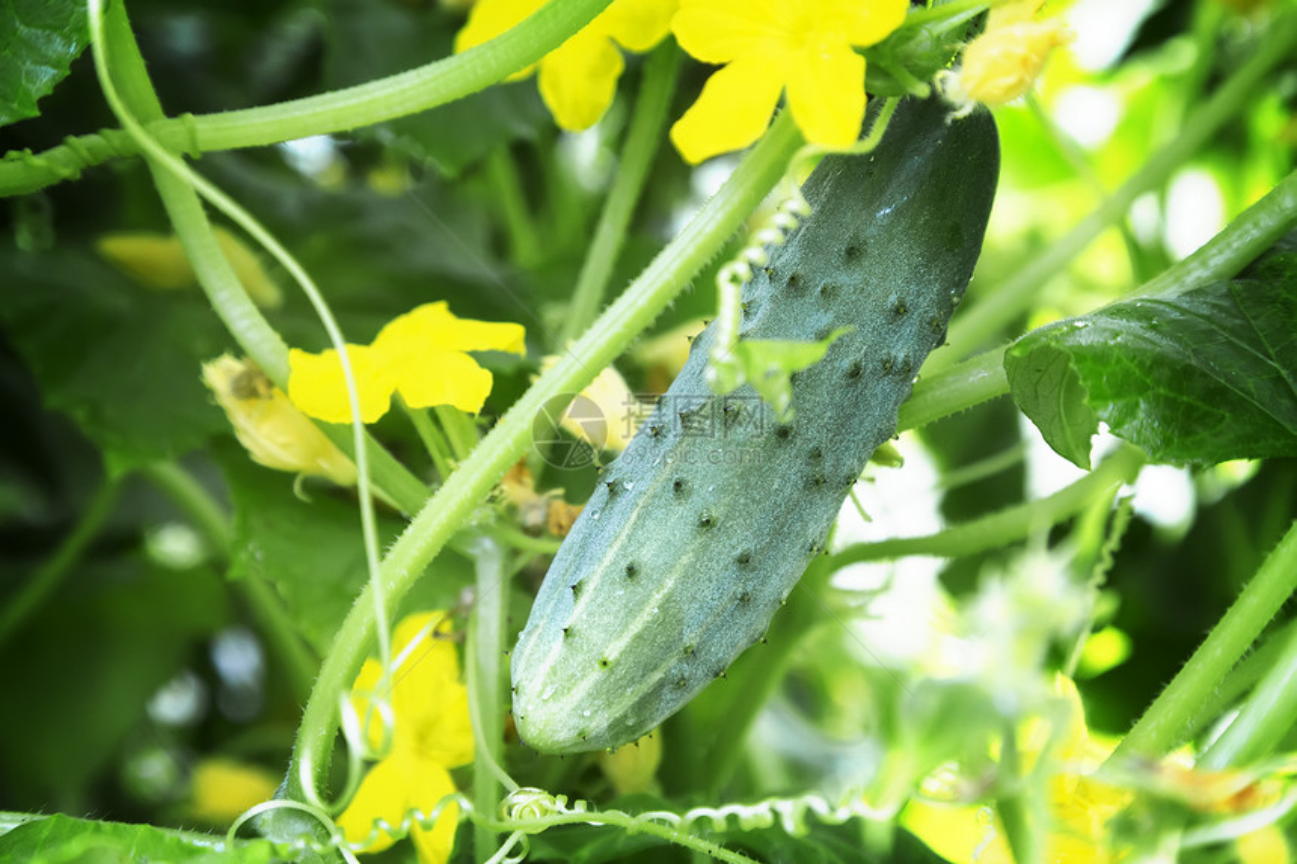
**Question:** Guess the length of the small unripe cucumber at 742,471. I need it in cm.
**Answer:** It comes to about 11.2 centimeters.

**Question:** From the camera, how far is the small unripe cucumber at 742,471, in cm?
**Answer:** About 25.0 centimeters from the camera.

